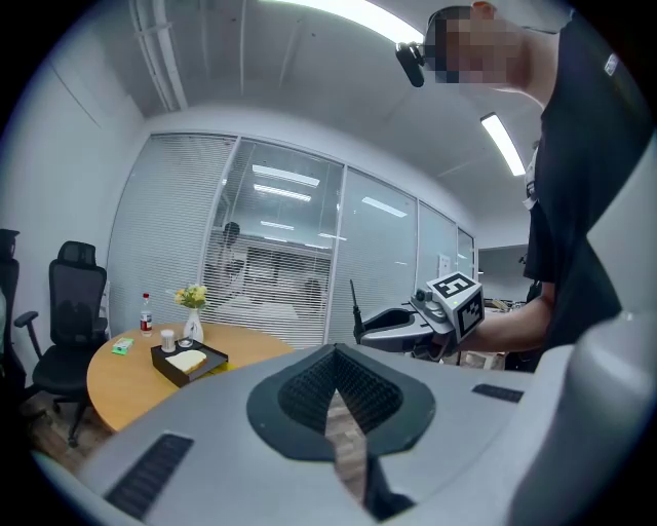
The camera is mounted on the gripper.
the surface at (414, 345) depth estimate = 0.195 metres
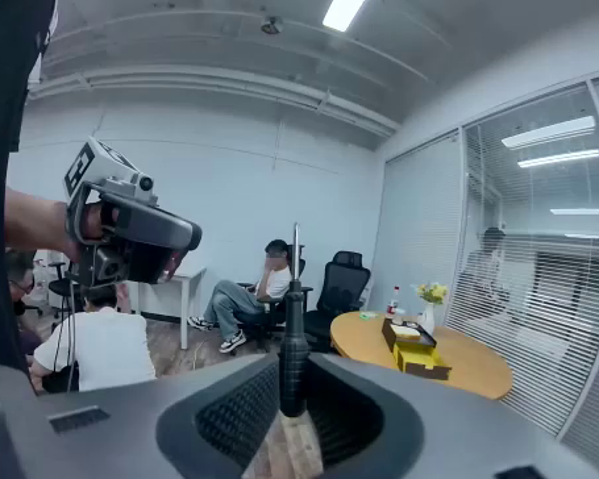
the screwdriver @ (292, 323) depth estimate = 0.107 metres
